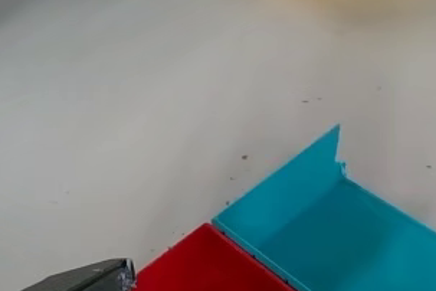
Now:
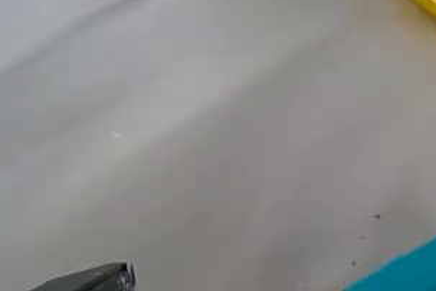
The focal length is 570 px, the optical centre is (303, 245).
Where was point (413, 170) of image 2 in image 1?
[273, 109]
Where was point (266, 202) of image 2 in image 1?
[134, 161]
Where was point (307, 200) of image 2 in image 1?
[174, 153]
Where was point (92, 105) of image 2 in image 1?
out of view
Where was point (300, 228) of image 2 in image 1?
[170, 179]
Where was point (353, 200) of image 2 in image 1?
[219, 146]
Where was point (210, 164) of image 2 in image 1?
[71, 136]
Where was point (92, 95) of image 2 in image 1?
out of view
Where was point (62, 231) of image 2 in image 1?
out of view
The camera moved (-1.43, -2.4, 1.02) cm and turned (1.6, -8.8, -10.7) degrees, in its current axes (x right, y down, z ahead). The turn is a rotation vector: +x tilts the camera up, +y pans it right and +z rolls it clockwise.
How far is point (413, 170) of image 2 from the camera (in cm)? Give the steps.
Match in image 1: (273, 109)
Lens distortion: small
Corrected for the turn = (273, 109) rotated by (-1.6, 8.8, 10.7) degrees = (385, 130)
Parallax in y = 130 - 170 = -40 px
Pixels from centre = 130 - 245 = -115 px
Depth = (focal length × move down - pixels from centre × move ahead) / parallax = (570 × (-2.4) - (-115) × 1.02) / (-40) = (-1368 - (-117.3)) / (-40) = -1250.7 / (-40) = 31.3 cm
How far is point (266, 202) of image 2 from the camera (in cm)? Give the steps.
Match in image 1: (134, 161)
Lens distortion: small
Corrected for the turn = (134, 161) rotated by (-1.6, 8.8, 10.7) degrees = (242, 159)
Parallax in y = 159 - 202 = -43 px
Pixels from centre = 159 - 245 = -86 px
Depth = (focal length × move down - pixels from centre × move ahead) / parallax = (570 × (-2.4) - (-86) × 1.02) / (-43) = (-1368 - (-87.72)) / (-43) = -1280.28 / (-43) = 29.8 cm
